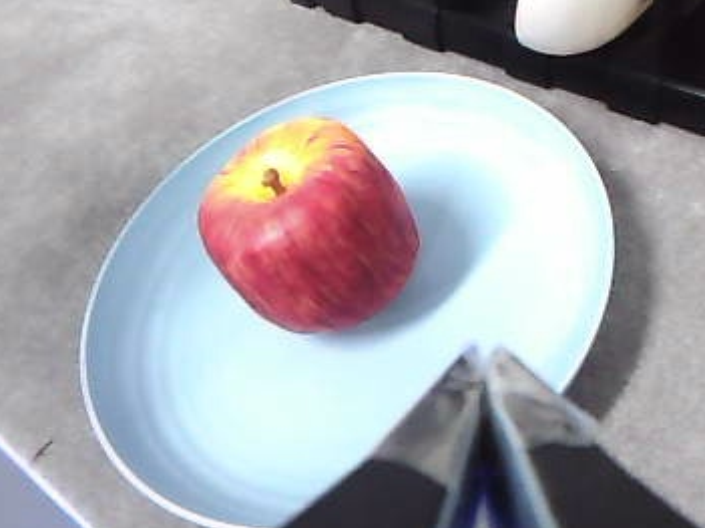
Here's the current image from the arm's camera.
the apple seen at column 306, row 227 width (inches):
2.5
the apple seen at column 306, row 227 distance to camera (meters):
0.292
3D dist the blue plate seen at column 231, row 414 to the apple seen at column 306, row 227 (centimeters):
8.2
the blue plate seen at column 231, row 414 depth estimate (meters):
0.325
